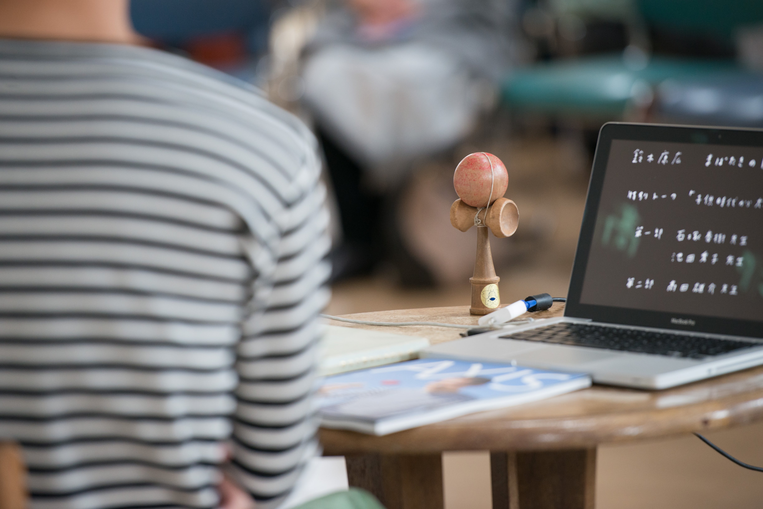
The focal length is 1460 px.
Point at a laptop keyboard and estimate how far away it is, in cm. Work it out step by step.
Location: (631, 341)
Edge pixels: (500, 336), (759, 346)
Apparent size = sqrt((759 - 500)**2 + (346 - 336)**2) = 259 px
Physical size ~ 24.5 cm
Depth = focal length * physical size / apparent size = 1460 * 24.5 / 259 = 138.1 cm
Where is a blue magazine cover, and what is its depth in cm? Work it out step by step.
Location: (433, 393)
Edge pixels: (318, 402), (588, 377)
Apparent size = sqrt((588 - 318)**2 + (402 - 377)**2) = 271 px
Physical size ~ 23.7 cm
Depth = focal length * physical size / apparent size = 1460 * 23.7 / 271 = 127.7 cm
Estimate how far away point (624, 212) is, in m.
1.477
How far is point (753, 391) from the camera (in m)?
1.256
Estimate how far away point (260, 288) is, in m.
1.090
